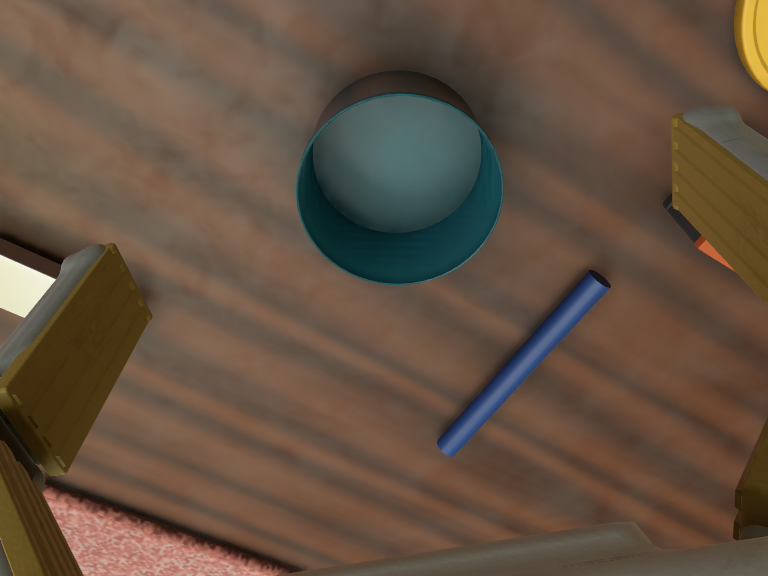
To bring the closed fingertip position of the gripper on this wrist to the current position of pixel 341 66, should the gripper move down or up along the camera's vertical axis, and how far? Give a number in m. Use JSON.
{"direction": "up", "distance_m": 0.095}

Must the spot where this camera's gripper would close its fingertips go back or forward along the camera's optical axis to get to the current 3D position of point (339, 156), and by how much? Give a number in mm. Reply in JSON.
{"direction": "forward", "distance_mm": 188}

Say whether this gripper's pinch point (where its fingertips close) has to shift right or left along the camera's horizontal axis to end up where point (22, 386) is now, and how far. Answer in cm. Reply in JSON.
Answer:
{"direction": "left", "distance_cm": 7.1}

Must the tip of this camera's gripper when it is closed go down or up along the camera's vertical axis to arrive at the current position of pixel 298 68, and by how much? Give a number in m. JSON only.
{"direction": "up", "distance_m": 0.094}

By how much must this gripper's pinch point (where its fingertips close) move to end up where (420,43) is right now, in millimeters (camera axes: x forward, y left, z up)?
(159, -16, 104)

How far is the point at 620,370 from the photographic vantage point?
44.3 cm

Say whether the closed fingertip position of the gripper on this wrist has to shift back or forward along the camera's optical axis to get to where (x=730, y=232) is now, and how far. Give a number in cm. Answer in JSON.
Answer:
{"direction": "back", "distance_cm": 3.4}

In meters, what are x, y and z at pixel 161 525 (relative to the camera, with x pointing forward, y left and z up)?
(0.511, 0.169, -0.180)

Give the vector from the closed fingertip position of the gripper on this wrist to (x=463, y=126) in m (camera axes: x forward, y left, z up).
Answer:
(0.180, -0.040, 0.068)

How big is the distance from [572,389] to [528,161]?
169mm

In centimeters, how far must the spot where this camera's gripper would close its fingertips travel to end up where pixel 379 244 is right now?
20.1

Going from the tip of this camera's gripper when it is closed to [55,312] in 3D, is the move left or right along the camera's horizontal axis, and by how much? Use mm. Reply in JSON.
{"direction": "left", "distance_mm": 74}

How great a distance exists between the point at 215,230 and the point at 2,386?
0.26 meters

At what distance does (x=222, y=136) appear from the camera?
1.165 ft

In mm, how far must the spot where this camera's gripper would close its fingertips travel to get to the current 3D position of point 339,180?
201

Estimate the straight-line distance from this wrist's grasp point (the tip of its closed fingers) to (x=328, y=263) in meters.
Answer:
0.23

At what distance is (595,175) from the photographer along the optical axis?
369 mm

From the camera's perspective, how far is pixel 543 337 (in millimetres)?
411

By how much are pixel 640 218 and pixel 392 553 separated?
1.079ft

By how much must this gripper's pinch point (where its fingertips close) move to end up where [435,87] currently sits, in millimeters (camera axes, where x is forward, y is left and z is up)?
(146, -23, 79)
